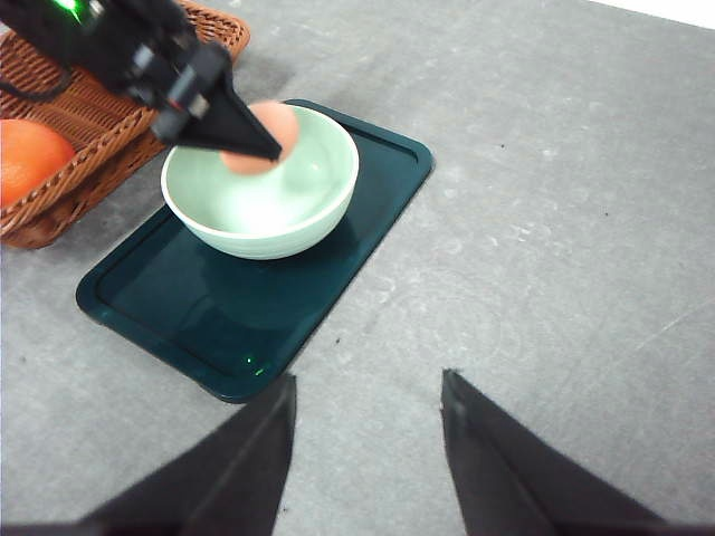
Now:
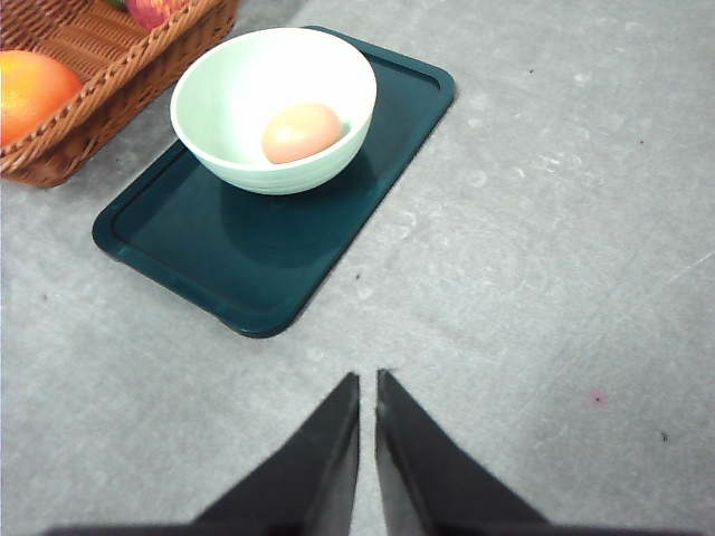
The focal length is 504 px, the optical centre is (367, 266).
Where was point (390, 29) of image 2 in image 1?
[372, 104]
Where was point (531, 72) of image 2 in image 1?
[502, 146]
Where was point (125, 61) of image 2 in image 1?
[118, 132]
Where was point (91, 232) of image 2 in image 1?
[74, 295]
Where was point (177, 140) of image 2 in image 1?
[164, 204]
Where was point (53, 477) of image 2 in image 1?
out of view
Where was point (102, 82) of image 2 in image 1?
[94, 150]
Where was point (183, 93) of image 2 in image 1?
[174, 163]
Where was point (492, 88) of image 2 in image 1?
[466, 161]
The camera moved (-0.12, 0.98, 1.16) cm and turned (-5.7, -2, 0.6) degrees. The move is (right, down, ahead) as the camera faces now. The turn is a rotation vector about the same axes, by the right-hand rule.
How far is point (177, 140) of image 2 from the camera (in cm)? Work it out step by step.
Same point in image 1: (164, 204)
Lens distortion: small
Without the rotation = (164, 204) rotated by (5.7, 2, -0.6) degrees = (180, 156)
Disparity in y = 156 - 140 = 16 px
Pixels from centre = 156 - 266 = -110 px
Depth = (focal length × move down - pixels from centre × move ahead) / disparity = (504 × 0.98 - (-110) × 1.16) / 16 = (493.92 - (-127.6)) / 16 = 621.52 / 16 = 38.8 cm
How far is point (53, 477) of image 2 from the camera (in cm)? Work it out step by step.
Same point in image 1: out of view, so can't triangulate
Estimated depth ≈ 27.5 cm
